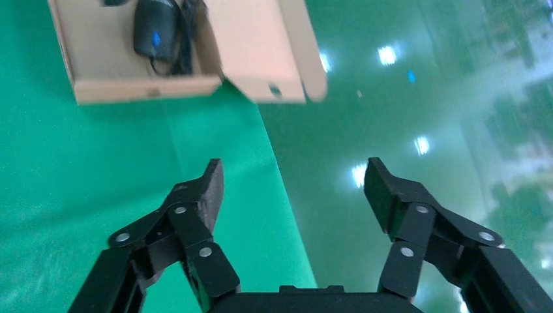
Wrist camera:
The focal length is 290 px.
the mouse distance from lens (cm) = 38.8
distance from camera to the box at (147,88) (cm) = 36.3
